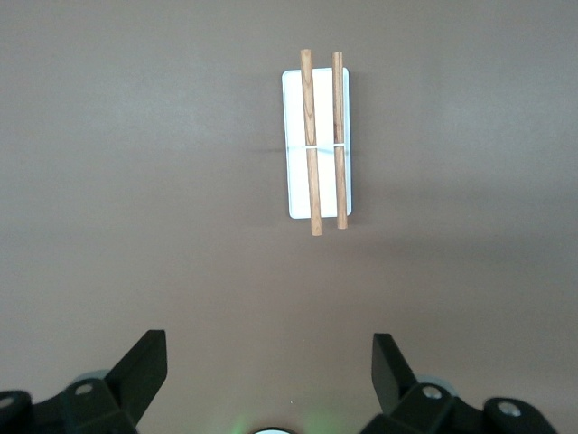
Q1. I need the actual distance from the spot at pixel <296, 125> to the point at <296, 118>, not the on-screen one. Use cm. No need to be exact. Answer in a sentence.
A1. The real-world distance between the spot at pixel <296, 125> and the point at <296, 118> is approximately 1 cm.

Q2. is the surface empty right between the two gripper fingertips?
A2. Yes, there's just bare surface between the tips.

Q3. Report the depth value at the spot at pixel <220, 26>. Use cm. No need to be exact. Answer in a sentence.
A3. The camera is separated from the spot at pixel <220, 26> by 55 cm.

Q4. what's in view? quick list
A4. white rectangular piece, two wooden sticks, black gripper fingers

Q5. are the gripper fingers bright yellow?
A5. no, they're black

